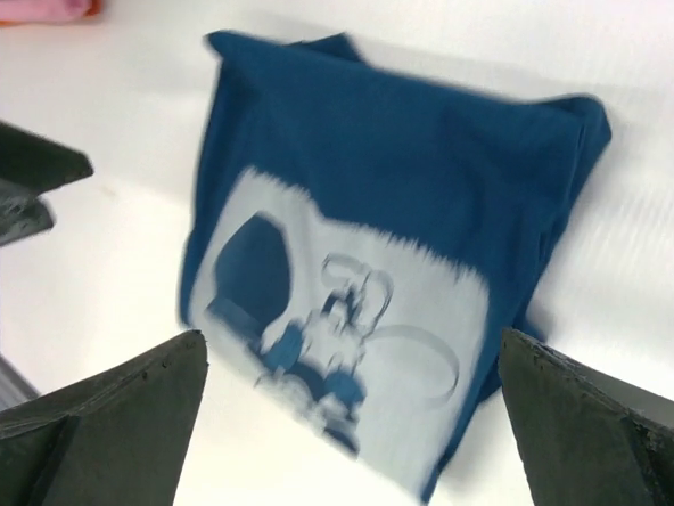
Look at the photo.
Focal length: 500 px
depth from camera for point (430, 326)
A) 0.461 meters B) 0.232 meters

B) 0.232 meters

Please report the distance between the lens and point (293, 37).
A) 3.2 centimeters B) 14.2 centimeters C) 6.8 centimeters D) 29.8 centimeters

D) 29.8 centimeters

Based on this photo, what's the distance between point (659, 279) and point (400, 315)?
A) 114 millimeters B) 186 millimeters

A) 114 millimeters

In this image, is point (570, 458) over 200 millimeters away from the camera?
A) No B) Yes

A) No

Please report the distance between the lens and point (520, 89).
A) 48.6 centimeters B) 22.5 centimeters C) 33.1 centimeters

B) 22.5 centimeters

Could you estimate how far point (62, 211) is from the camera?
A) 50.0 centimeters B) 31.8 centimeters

A) 50.0 centimeters

